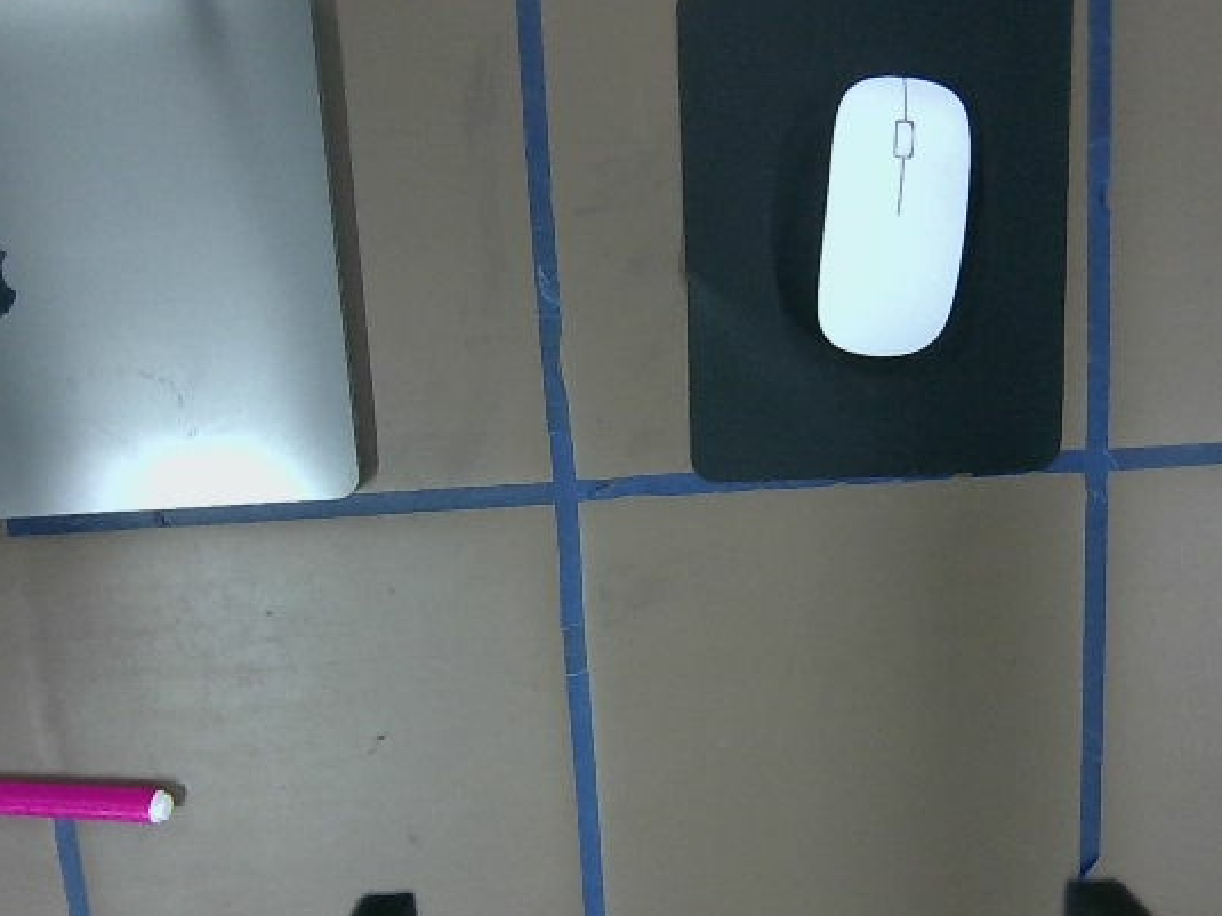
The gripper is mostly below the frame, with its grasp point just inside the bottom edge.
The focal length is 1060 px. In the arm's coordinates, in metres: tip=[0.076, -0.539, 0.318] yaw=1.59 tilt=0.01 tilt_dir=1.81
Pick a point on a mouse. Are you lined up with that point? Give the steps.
Mouse: pixel (891, 247)
Going straight down, the gripper lands at: (678, 578)
Offset right in the image ≈ 0.091 m
Offset up in the image ≈ 0.139 m
Image right, in the arm's axes = (cos(yaw), sin(yaw)) = (cos(1.59), sin(1.59)) = (-0.019, 1.000)
Image up, in the arm's axes = (-sin(yaw), cos(yaw)) = (-1.000, -0.019)
Move = offset right × image right + offset up × image up = 0.091 × (-0.019, 1.000) + 0.139 × (-1.000, -0.019) = (-0.141, 0.088) m
Goal = tip + move = (0.076, -0.539) + (-0.141, 0.088) = (-0.065, -0.451) m
Distance to move = √((-0.141)² + 0.088²) = 0.166 m
Lined up (within 0.02 m)? 0.166 ≥ 0.02, so no
